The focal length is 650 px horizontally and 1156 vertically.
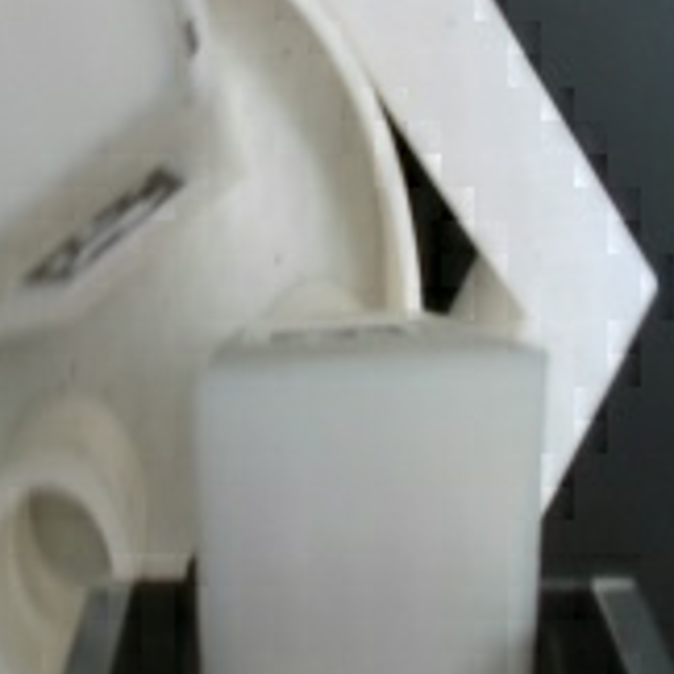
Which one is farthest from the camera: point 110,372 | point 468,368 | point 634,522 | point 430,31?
point 634,522

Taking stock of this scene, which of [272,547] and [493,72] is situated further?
[493,72]

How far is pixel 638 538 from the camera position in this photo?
0.181 metres

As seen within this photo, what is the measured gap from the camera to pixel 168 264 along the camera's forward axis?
146 mm

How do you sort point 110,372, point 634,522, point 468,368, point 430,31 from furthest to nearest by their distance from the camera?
point 634,522 → point 110,372 → point 430,31 → point 468,368

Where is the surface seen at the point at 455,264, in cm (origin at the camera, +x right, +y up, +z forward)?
(2.9, 1.0, 16.1)

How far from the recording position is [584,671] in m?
0.078

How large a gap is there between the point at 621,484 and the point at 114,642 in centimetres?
14.2

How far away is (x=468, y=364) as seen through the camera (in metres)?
0.071

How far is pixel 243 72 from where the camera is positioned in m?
0.141

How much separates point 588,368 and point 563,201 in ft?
0.068

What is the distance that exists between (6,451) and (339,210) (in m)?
0.081

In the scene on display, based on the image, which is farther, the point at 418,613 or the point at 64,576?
the point at 64,576

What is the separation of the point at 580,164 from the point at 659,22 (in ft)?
0.149

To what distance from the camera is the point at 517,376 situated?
0.234 feet

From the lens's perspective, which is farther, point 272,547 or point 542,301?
point 542,301

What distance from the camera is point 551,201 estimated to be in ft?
0.430

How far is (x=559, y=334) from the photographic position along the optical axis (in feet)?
0.446

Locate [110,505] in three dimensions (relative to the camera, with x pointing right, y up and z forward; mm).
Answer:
(-49, -21, 142)

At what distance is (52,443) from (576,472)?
129 mm

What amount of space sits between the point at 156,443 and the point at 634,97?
0.404ft

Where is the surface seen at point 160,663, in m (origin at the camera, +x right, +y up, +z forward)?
(-0.021, -0.021, 0.077)

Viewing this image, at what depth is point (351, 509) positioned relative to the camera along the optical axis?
0.239 ft
